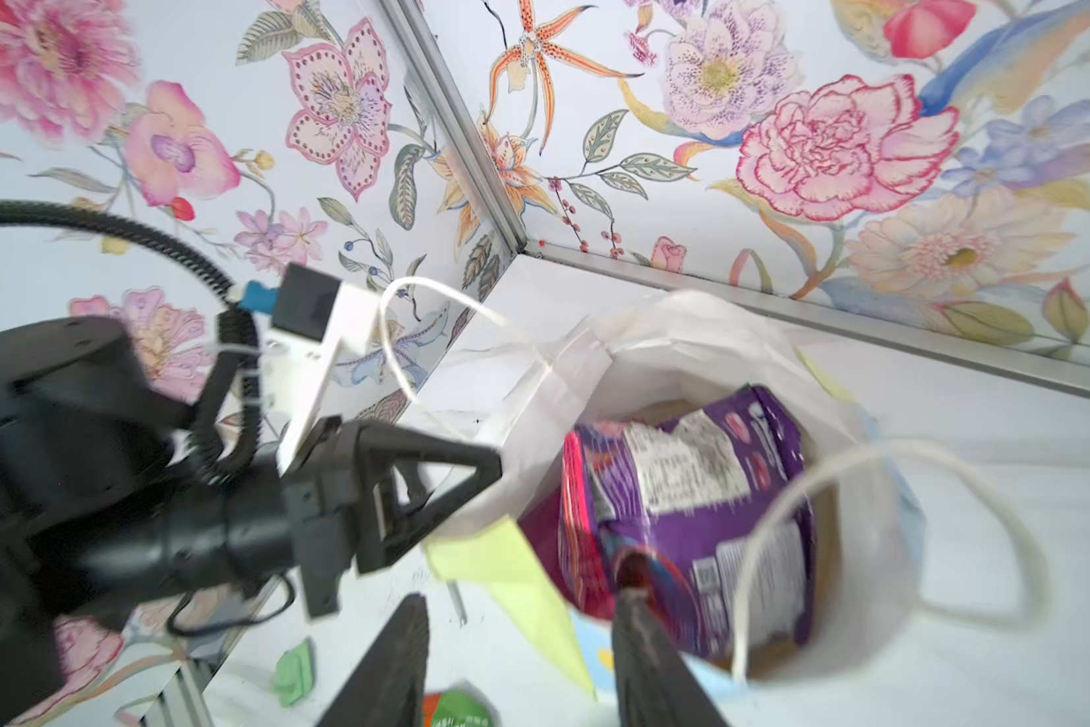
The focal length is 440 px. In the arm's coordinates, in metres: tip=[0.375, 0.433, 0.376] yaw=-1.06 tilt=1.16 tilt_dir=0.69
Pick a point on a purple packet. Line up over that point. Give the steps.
Purple packet: pixel (684, 482)
Spot straight below the gripper: (687, 699)
Gap right in the picture ≈ 0.039 m
Gap up in the picture ≈ 0.073 m
Picture right, in the arm's axes = (cos(yaw), sin(yaw)) = (cos(-1.06), sin(-1.06)) = (0.489, -0.872)
Picture up, in the arm's axes = (-sin(yaw), cos(yaw)) = (0.872, 0.489)
Move = gap right * picture right + gap up * picture up = 0.039 * (0.489, -0.872) + 0.073 * (0.872, 0.489) = (0.083, 0.002) m
Target = tip + move = (0.375, 0.433) + (0.083, 0.002) = (0.458, 0.435) m
Distance to move = sqrt(0.083^2 + 0.002^2) = 0.083 m
Lined up before the move (within 0.02 m)? 0.083 >= 0.02, so no
